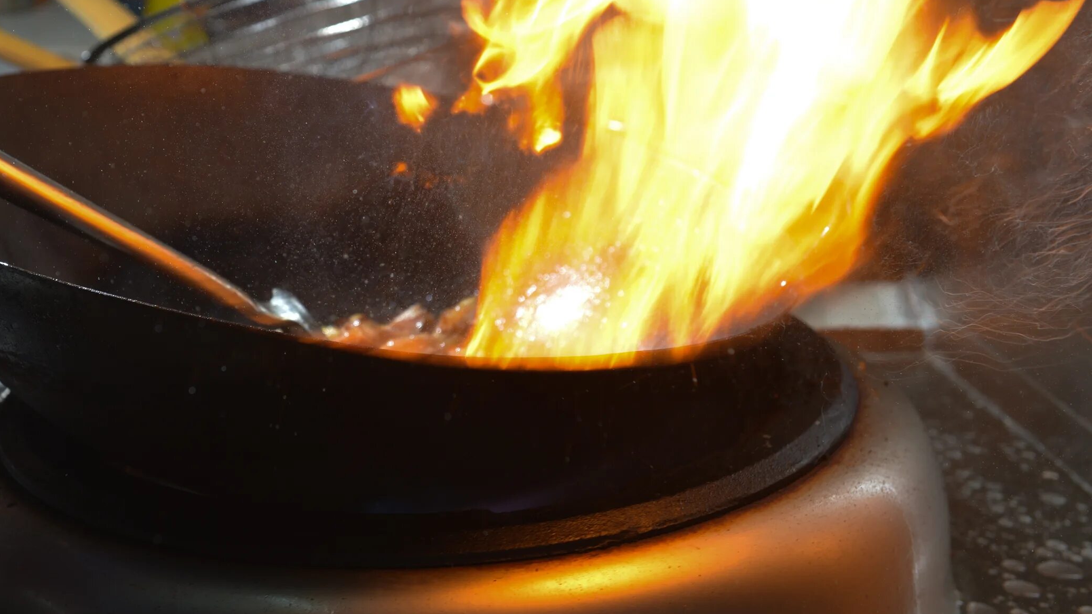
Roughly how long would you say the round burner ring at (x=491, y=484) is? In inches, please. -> 12.8 inches.
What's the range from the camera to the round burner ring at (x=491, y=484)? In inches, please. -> 31.1 inches.
